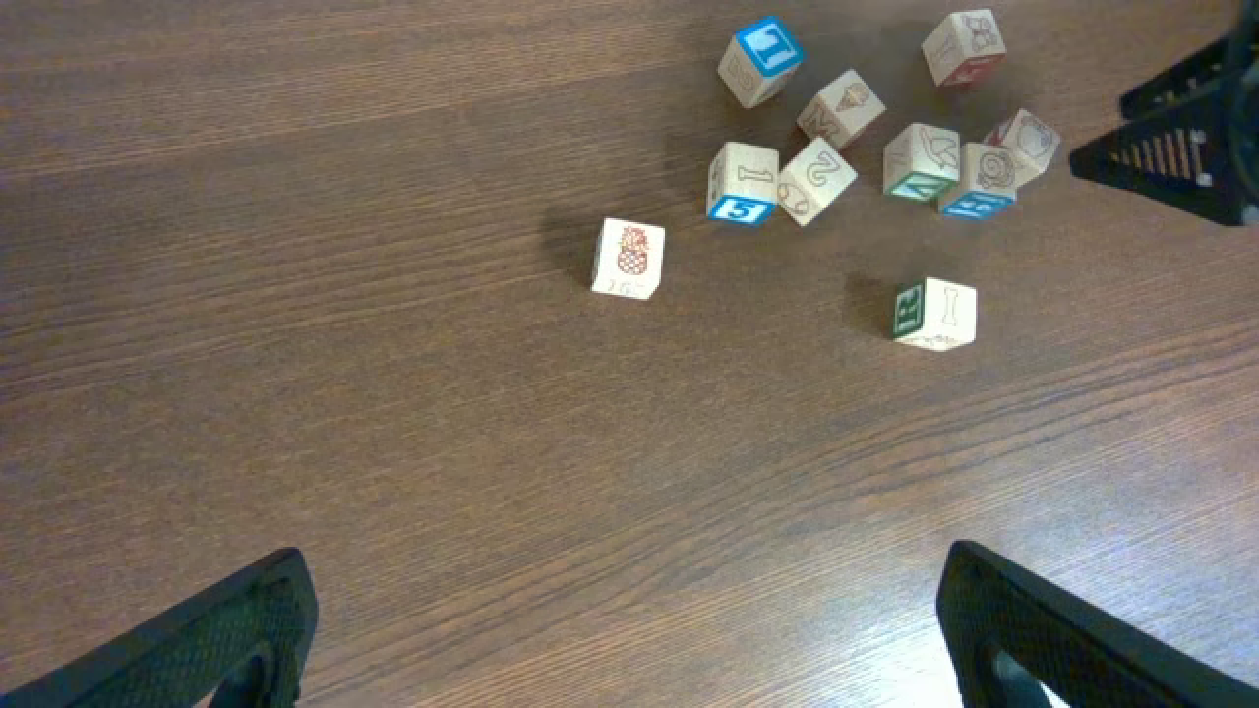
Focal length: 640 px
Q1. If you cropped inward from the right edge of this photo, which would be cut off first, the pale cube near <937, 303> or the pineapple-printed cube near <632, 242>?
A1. the pale cube

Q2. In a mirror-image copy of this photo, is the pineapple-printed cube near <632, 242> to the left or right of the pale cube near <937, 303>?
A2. right

